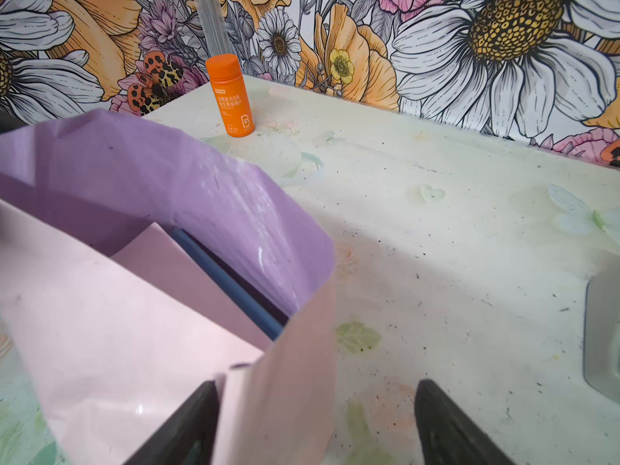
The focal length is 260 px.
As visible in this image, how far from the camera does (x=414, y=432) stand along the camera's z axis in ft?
0.63

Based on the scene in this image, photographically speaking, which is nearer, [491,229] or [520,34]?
[491,229]

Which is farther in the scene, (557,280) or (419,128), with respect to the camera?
(419,128)

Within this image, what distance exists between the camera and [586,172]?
355mm

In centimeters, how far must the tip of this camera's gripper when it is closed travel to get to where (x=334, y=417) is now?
13.9

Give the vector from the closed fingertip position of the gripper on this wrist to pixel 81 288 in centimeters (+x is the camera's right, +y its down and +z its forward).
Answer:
(-9.8, -3.3, 2.1)

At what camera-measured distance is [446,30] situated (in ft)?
1.36

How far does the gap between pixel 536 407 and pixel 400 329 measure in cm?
11.3

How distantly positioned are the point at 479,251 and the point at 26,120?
2.479 feet

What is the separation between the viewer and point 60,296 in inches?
4.61

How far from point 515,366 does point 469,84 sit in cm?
41.4

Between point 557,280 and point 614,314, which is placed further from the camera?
point 557,280

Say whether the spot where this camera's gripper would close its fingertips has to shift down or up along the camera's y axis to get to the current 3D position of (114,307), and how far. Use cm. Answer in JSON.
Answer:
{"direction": "up", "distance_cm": 2.6}

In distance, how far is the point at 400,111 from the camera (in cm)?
53.6

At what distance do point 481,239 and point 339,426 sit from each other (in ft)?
0.80

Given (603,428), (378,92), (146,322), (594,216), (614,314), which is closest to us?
(146,322)

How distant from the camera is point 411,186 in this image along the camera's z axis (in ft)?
1.21

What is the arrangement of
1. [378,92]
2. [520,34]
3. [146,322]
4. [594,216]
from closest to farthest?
[146,322] → [594,216] → [520,34] → [378,92]

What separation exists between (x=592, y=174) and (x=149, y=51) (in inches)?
33.05

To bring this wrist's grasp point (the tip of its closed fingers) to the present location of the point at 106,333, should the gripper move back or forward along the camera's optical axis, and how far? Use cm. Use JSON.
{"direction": "forward", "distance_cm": 2.2}

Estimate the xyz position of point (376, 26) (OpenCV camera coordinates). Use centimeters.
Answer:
(11.9, -33.9, 47.3)

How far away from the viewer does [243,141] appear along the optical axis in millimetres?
479

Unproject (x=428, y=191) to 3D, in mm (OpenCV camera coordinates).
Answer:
(164, -52, 357)

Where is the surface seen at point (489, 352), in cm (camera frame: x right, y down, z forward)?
(16.0, 10.0, 22.2)

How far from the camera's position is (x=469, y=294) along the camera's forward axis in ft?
0.85

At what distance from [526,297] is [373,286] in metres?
0.15

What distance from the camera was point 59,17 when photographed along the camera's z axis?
0.48 m
